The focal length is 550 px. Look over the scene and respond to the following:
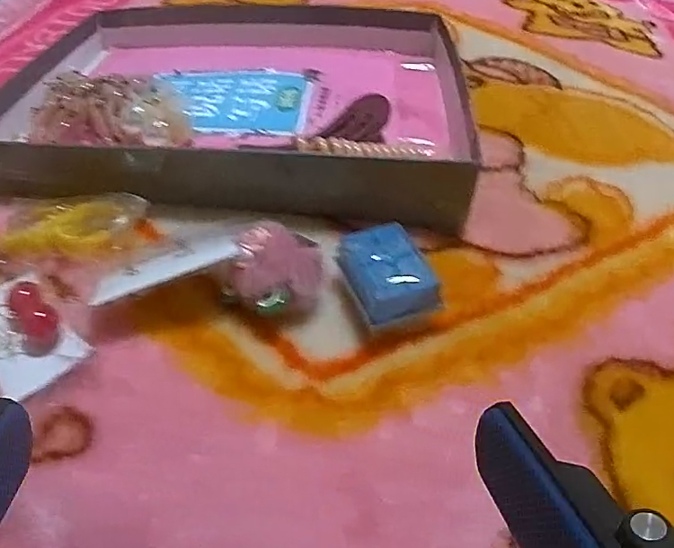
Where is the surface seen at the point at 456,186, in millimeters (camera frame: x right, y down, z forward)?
(58, -42, 262)

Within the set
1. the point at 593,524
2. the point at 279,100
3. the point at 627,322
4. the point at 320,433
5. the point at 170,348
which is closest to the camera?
the point at 593,524

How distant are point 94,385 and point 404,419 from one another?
4.69 inches

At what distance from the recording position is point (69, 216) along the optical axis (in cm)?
25.2

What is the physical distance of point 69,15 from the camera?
20.03 inches

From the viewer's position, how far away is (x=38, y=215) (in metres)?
0.261

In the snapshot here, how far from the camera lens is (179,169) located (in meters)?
0.263

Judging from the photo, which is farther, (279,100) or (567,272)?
(279,100)

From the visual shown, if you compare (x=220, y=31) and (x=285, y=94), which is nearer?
(x=285, y=94)

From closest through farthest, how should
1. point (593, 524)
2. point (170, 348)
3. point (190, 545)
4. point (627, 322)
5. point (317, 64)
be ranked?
point (593, 524)
point (190, 545)
point (170, 348)
point (627, 322)
point (317, 64)

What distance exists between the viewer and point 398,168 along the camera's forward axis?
0.256 m

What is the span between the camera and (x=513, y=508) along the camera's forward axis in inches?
3.97

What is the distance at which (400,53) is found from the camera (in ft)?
1.415

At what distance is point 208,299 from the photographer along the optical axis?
0.762 ft

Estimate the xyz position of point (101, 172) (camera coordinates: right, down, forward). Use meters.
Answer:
(-0.123, -0.054, 0.268)

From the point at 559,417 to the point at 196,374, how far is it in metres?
0.143

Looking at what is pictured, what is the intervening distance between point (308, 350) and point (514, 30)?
0.428m

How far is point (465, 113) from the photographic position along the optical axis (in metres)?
0.306

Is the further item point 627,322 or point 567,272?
point 567,272

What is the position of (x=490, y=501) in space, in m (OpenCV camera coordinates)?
(0.056, 0.079, 0.176)

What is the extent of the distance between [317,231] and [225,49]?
246 millimetres

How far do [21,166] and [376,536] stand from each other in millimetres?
262

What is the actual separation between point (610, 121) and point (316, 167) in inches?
10.13
